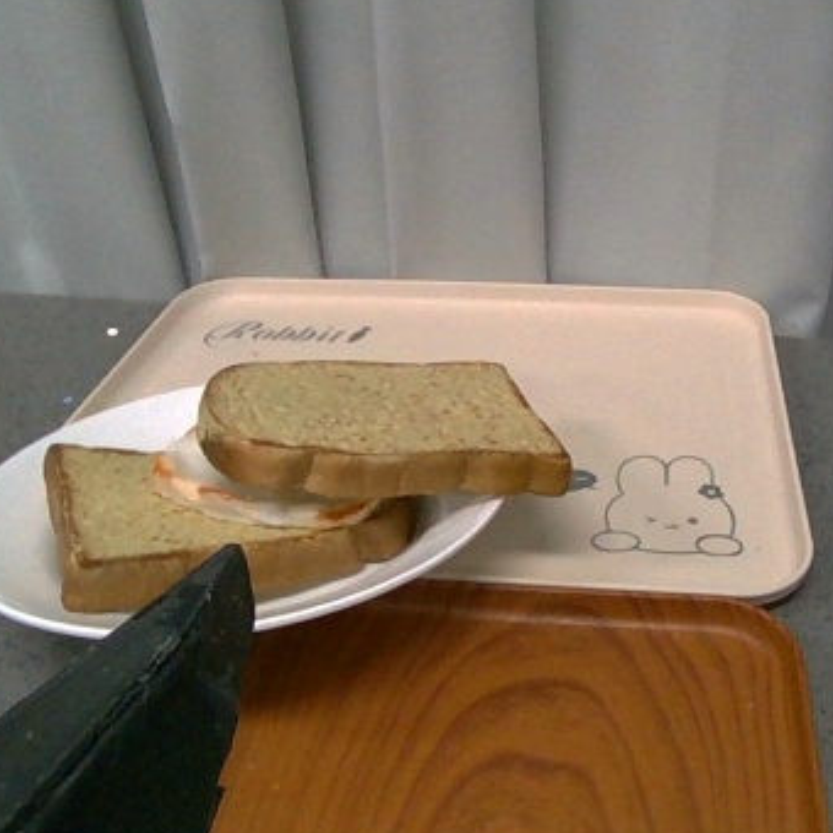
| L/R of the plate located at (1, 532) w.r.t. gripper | left |
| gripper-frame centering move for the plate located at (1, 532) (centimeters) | 23.6 left, 19.4 down |
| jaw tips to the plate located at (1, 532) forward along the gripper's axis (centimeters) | 22.9 |
